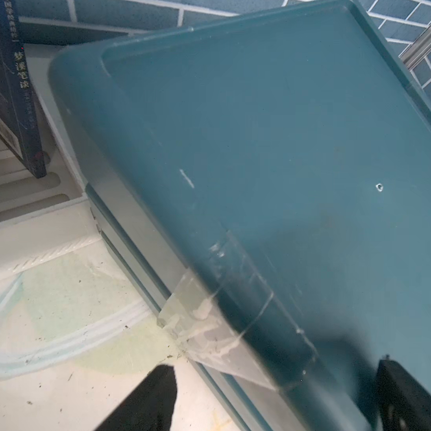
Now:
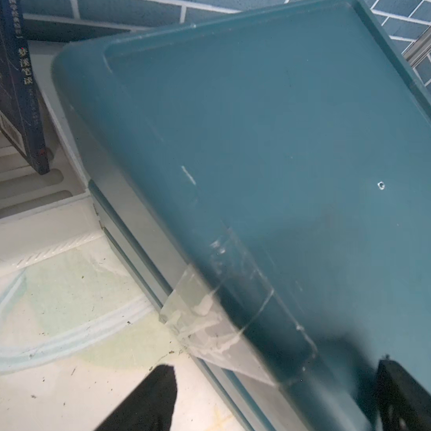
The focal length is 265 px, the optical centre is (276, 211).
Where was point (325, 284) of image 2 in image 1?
[323, 289]
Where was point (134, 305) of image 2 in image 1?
[132, 309]
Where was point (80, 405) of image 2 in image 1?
[77, 411]
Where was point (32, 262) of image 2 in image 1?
[28, 267]
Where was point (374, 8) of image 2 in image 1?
[371, 10]
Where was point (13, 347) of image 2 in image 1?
[9, 353]
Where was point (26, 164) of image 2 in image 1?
[23, 168]
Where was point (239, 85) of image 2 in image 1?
[236, 88]
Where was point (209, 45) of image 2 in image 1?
[206, 48]
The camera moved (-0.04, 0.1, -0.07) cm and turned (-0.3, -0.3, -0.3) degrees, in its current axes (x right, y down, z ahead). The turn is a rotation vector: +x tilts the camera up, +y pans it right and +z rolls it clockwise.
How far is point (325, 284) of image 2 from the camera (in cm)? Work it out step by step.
In image 1: (323, 289)
Lens distortion: small, but non-square pixels can throw off triangulation
Depth: about 10.1 cm
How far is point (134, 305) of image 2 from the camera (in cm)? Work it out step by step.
In image 1: (132, 309)
Lens distortion: small, but non-square pixels can throw off triangulation
Depth: about 25.8 cm
